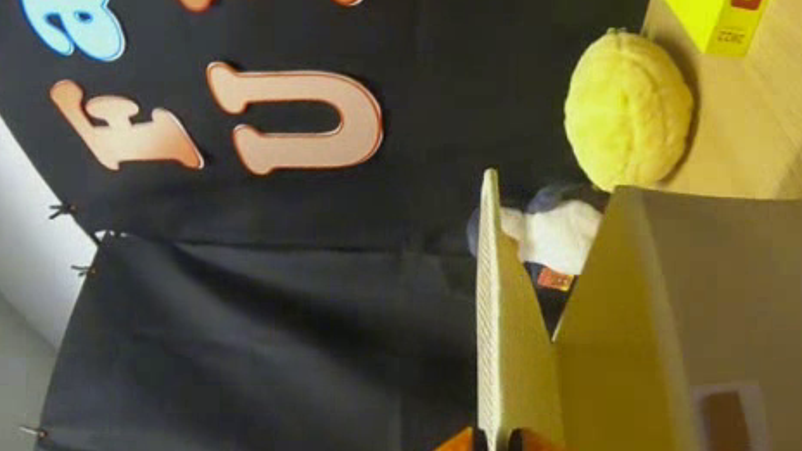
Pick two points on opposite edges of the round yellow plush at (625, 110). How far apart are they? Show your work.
Physical size ≈ 10.9 cm
Edge pixels: (564, 110), (692, 110)
Size in pixels = 692 - 564 = 128 px
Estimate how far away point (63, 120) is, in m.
0.901
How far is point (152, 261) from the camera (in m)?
1.156
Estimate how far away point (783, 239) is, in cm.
20.1
